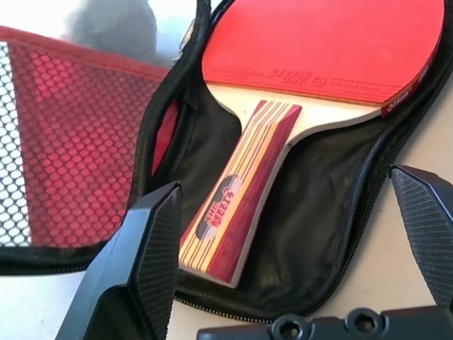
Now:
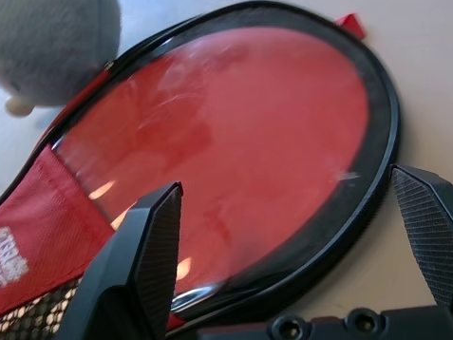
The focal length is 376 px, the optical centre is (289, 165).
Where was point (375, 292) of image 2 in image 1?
hidden
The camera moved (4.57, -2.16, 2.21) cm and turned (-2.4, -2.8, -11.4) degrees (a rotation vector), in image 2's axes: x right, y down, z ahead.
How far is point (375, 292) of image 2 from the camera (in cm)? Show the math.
Match in image 1: hidden, so can't triangulate
Depth by eye ≈ 15.1 cm
